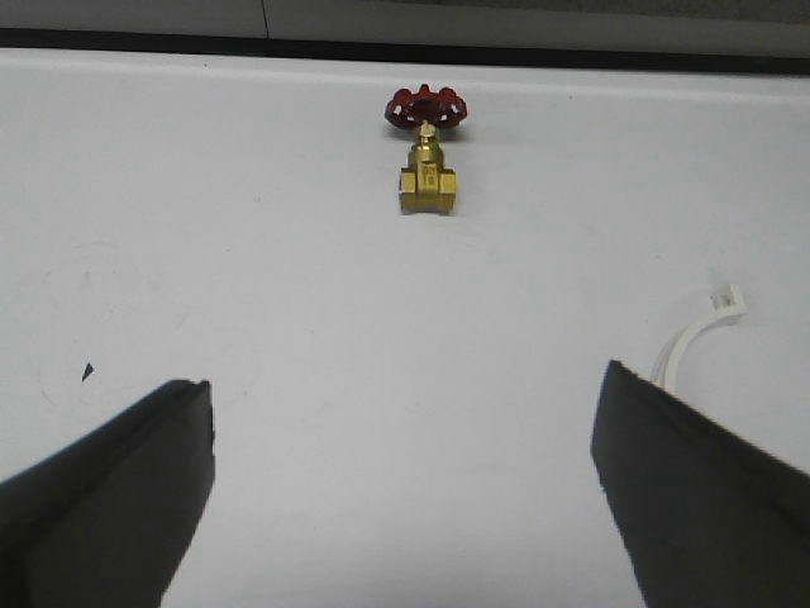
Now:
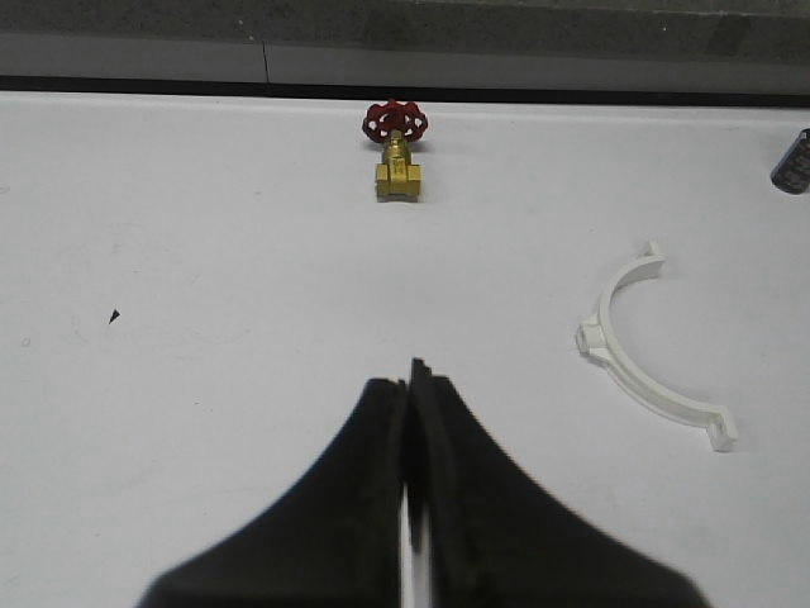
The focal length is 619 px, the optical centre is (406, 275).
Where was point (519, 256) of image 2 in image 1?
[570, 293]
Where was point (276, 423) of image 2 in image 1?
[279, 520]
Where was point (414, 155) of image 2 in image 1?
[448, 149]
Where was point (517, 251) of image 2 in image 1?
[568, 286]
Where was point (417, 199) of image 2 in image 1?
[449, 212]
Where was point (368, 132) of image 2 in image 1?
[393, 119]
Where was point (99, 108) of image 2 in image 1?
[61, 72]
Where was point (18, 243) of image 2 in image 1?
out of view
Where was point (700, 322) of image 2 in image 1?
[782, 389]
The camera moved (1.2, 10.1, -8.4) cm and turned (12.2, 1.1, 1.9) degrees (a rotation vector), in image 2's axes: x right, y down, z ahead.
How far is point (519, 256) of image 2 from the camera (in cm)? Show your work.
Same point in image 1: (570, 293)
Lens distortion: small
Without the rotation = (570, 293) rotated by (-12.2, -1.1, -1.9) degrees = (565, 422)
Shift in y = 422 - 256 = 166 px
Pixels from centre = 422 - 275 = 147 px
Depth = (focal length * move down - pixels from centre * move ahead) / shift = (619 * 10.1 - 147 * (-8.4)) / 166 = (6251.9 - (-1234.8)) / 166 = 7486.7 / 166 = 45.1 cm
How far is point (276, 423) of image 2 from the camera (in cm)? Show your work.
Same point in image 1: (279, 520)
Lens distortion: small
Without the rotation = (279, 520) rotated by (-12.2, -1.1, -1.9) degrees = (262, 696)
Shift in y = 696 - 423 = 273 px
Pixels from centre = 696 - 275 = 421 px
Depth = (focal length * move down - pixels from centre * move ahead) / shift = (619 * 10.1 - 421 * (-8.4)) / 273 = (6251.9 - (-3536.4)) / 273 = 9788.3 / 273 = 35.9 cm
